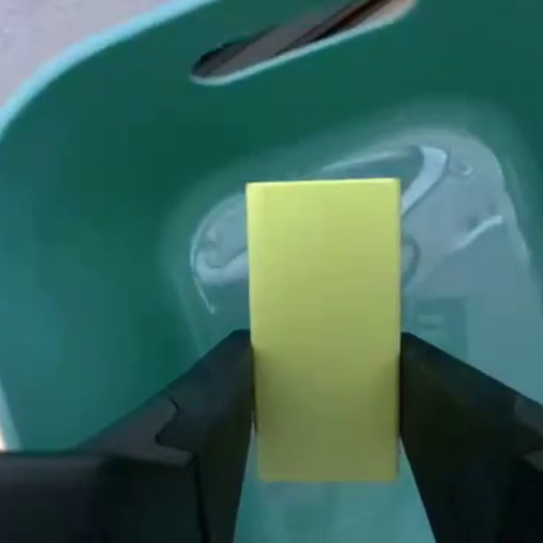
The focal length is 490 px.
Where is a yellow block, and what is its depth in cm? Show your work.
Position in the image: (322, 223)
Opposite edges: (322, 181), (322, 480)
Apparent span = 480 − 181 = 299 px
Real span ≈ 5.8 cm
Depth = focal length × real span / apparent span = 490 × 5.8 / 299 = 9.5 cm
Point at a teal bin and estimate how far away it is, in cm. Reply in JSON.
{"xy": [533, 251], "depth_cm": 14.6}
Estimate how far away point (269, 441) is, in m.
0.096
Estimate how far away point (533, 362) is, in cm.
15.2
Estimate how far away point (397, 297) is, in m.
0.091
